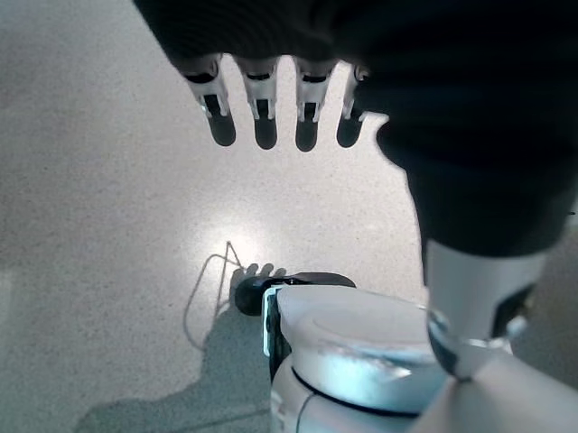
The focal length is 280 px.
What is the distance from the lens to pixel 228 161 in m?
0.498

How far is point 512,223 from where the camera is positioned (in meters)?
0.060

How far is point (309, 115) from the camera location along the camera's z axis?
0.583 ft

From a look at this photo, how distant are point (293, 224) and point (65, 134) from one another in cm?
39.7

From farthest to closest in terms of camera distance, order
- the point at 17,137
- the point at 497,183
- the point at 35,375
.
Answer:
the point at 17,137 > the point at 35,375 > the point at 497,183

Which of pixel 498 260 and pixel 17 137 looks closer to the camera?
pixel 498 260

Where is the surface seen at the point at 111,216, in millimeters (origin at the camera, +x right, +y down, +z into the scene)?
(-281, -25, 433)

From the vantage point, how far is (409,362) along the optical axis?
12.1 centimetres

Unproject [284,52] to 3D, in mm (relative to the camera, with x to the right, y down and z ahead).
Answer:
(-3, -52, 82)

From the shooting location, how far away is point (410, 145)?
0.064m

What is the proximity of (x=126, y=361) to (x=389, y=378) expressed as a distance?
0.390 m

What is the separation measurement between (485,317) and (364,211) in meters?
0.453

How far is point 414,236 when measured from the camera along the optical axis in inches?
20.58

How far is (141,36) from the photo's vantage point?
21.00 inches

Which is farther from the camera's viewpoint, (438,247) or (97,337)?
(97,337)

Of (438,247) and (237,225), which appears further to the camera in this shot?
(237,225)

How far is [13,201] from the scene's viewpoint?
0.412m

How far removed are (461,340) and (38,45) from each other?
73.9 centimetres

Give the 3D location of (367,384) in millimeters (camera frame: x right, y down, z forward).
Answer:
(31, 66, 122)

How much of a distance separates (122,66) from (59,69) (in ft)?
0.332

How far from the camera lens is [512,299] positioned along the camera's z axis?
7.1cm

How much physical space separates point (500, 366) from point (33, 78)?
706mm

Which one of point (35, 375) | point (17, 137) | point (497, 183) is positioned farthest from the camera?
point (17, 137)
